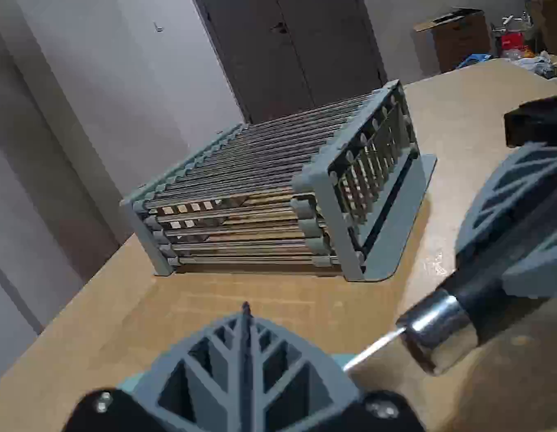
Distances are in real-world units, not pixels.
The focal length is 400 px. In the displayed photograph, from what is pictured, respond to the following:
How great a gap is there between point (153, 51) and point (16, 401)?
3178 mm

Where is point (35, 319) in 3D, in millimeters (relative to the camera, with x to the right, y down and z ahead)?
(-1007, 436, 1534)

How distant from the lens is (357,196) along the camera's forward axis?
1.020ft

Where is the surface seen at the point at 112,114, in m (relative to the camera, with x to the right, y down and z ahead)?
(-0.880, -0.538, 2.031)

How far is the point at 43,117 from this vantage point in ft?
5.949

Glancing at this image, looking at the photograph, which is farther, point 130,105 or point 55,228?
point 130,105

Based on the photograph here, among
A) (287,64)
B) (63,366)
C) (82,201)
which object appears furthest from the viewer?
(287,64)

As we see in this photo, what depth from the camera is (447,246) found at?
0.289 metres

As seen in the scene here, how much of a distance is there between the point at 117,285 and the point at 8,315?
44.41 inches

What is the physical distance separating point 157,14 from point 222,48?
3.240 feet

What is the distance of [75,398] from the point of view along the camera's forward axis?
0.277m

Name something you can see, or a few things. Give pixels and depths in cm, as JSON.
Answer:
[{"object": "knife", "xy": [438, 330], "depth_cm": 10.6}]

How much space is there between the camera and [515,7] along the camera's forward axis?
3360 mm

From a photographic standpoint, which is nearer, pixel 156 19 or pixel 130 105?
pixel 130 105

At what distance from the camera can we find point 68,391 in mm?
289

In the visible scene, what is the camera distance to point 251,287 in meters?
0.332

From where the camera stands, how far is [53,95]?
1749 millimetres

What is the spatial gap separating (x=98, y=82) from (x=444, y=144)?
200.4cm
